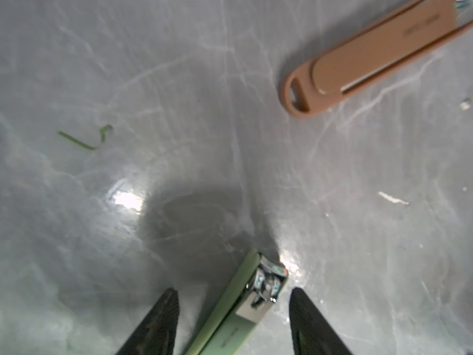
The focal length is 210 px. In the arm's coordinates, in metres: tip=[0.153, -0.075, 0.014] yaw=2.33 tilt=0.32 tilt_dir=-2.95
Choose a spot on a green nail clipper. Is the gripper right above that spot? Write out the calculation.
Green nail clipper: at (229, 333)
Spot straight below the gripper: (237, 299)
Gap right in the image ≈ -0.004 m
Gap up in the image ≈ -0.017 m
Image right, in the arm's axes = (cos(yaw), sin(yaw)) = (cos(2.33), sin(2.33)) = (-0.688, 0.725)
Image up, in the arm's axes = (-sin(yaw), cos(yaw)) = (-0.725, -0.688)
Move = gap right × image right + gap up × image up = -0.004 × (-0.688, 0.725) + (-0.017) × (-0.725, -0.688) = (0.015, 0.009) m
New position = tip + move = (0.153, -0.075) + (0.015, 0.009) = (0.168, -0.066) m
Distance to move = √(0.015² + 0.009²) = 0.017 m
Lined up (within 0.02 m)? 0.017 < 0.02, so yes
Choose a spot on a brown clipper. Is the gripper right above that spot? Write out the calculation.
Brown clipper: at (373, 54)
Spot straight below the gripper: (237, 299)
Gap right in the image ≈ 0.051 m
Gap up in the image ≈ 0.095 m
Image right, in the arm's axes = (cos(yaw), sin(yaw)) = (cos(2.33), sin(2.33)) = (-0.688, 0.725)
Image up, in the arm's axes = (-sin(yaw), cos(yaw)) = (-0.725, -0.688)
Move = gap right × image right + gap up × image up = 0.051 × (-0.688, 0.725) + 0.095 × (-0.725, -0.688) = (-0.104, -0.028) m
New position = tip + move = (0.153, -0.075) + (-0.104, -0.028) = (0.049, -0.103) m
Distance to move = √((-0.104)² + (-0.028)²) = 0.108 m
Lined up (within 0.02 m)? 0.108 ≥ 0.02, so no
